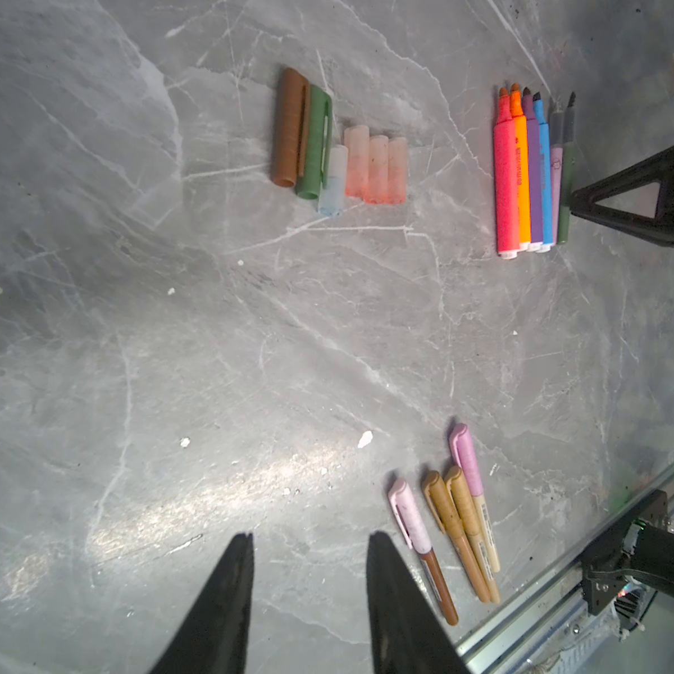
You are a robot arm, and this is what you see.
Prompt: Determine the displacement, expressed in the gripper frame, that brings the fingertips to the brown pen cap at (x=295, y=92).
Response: Left: 0.3 inches, then up: 4.3 inches, then forward: 7.1 inches

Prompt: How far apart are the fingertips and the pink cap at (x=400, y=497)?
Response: Roughly 7.5 inches

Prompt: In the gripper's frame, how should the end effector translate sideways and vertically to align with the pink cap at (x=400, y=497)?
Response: Right: 2.5 inches, then down: 4.9 inches

